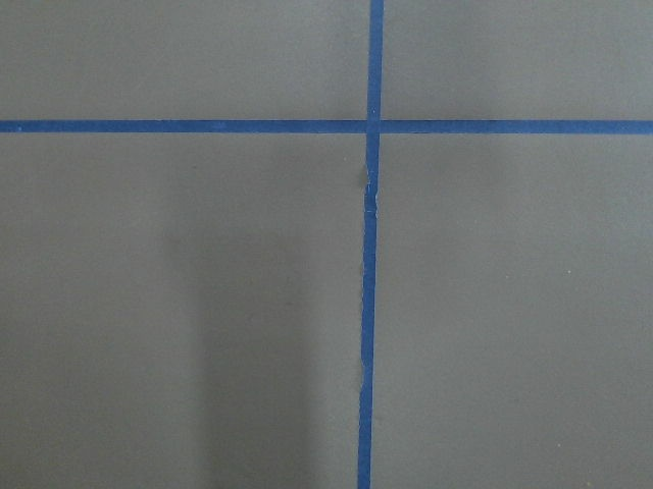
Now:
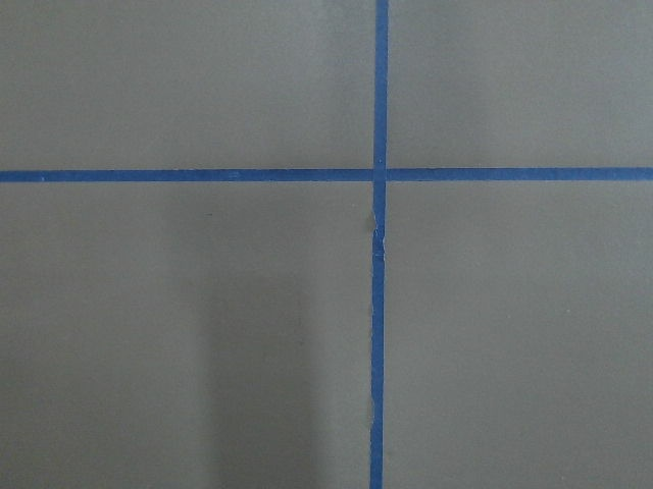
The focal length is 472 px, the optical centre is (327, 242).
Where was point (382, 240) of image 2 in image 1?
[374, 196]
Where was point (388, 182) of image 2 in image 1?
[381, 135]
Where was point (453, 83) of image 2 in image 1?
[453, 28]
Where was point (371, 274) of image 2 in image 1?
[363, 232]
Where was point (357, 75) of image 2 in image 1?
[351, 20]
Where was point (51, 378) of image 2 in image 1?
[31, 337]
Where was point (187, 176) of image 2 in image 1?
[170, 127]
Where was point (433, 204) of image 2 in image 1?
[429, 158]
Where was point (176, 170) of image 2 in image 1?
[159, 121]
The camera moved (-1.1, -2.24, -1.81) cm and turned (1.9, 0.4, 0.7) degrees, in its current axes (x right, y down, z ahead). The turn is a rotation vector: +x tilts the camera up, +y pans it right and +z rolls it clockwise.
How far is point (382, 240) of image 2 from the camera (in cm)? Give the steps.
Same point in image 1: (374, 196)
Lens distortion: small
With the camera's turn undone = (374, 196) rotated by (-1.9, -0.4, -0.7) degrees = (370, 211)
Parallax in y = 211 - 240 = -29 px
Pixels from centre = 211 - 242 = -31 px
Depth = (focal length · move down - pixels from centre · move ahead) / parallax = (472 · (-2.24) - (-31) · (-1.81)) / (-29) = (-1057.28 - 56.11) / (-29) = -1113.39 / (-29) = 38.4 cm
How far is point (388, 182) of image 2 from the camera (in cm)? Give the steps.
Same point in image 1: (381, 135)
Lens distortion: small
With the camera's turn undone = (381, 135) rotated by (-1.9, -0.4, -0.7) degrees = (376, 151)
Parallax in y = 151 - 182 = -31 px
Pixels from centre = 151 - 242 = -91 px
Depth = (focal length · move down - pixels from centre · move ahead) / parallax = (472 · (-2.24) - (-91) · (-1.81)) / (-31) = (-1057.28 - 164.71) / (-31) = -1221.99 / (-31) = 39.4 cm
